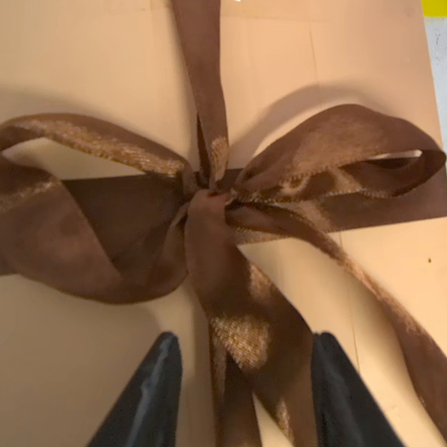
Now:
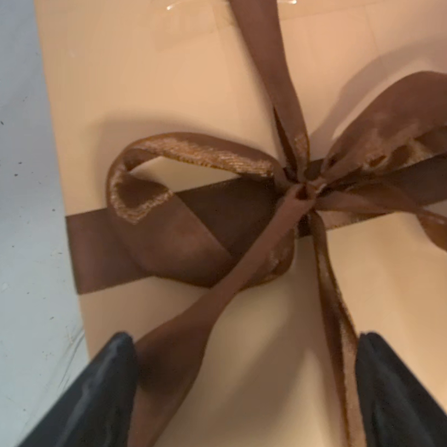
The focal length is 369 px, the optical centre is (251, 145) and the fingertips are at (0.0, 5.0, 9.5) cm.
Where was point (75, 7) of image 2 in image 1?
out of view
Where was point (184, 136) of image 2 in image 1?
[83, 121]
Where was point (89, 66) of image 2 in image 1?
out of view
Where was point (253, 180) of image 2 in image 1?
[159, 180]
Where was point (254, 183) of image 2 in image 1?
[160, 184]
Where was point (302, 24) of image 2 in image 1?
[243, 25]
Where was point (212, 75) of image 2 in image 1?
[134, 57]
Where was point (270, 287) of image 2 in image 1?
[157, 301]
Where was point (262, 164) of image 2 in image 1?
[172, 164]
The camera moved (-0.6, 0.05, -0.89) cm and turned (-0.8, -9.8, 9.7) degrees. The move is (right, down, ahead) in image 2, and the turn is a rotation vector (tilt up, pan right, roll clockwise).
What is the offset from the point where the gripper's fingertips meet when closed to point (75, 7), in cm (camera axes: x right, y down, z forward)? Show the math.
Same point in image 1: out of view, so can't triangulate
Estimated depth ~ 11.7 cm
Right of the camera ~ -5.6 cm
Down from the camera ~ -4.1 cm
From the fingertips = (right, down, depth) - fingertips = (-5.6, -4.1, 11.7) - (0.0, 5.0, 9.5) = (-5.6, -9.1, 2.2) cm
Would the fingertips close on that exact spot? no
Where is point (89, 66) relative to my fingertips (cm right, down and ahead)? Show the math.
Same point in image 1: out of view, so can't triangulate
Estimated depth ~ 11.4 cm
Right of the camera = (x - centre x) * depth / focal length = (89 - 251) * 11.4 / 369 = -5.0 cm
Down from the camera = (y - centre y) * depth / focal length = (66 - 145) * 11.4 / 369 = -2.4 cm
From the fingertips = (right, down, depth) - fingertips = (-5.0, -2.4, 11.4) - (0.0, 5.0, 9.5) = (-5.0, -7.4, 1.9) cm
Would the fingertips close on that exact spot? no
